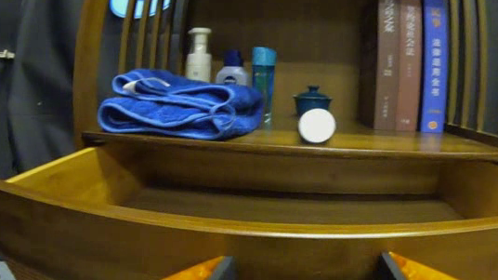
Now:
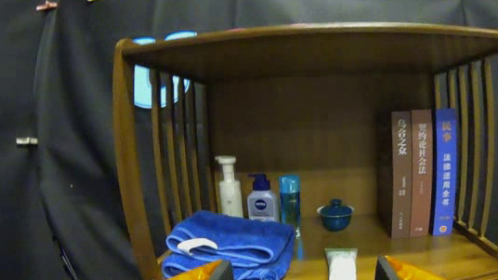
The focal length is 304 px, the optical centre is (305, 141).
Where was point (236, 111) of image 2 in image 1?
[219, 1]
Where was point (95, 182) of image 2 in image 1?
[63, 99]
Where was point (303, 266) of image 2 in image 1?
[270, 133]
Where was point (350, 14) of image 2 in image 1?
out of view
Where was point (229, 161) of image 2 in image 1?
[203, 31]
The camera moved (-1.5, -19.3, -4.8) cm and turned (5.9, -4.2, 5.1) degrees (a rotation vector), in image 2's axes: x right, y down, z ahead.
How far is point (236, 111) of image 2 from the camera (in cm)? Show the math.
Match in image 1: (219, 1)
Lens distortion: too large to triangulate
Depth by eye ≈ 67.4 cm
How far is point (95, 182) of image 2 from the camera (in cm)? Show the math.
Match in image 1: (63, 99)
Lens distortion: too large to triangulate
Depth by eye ≈ 96.1 cm
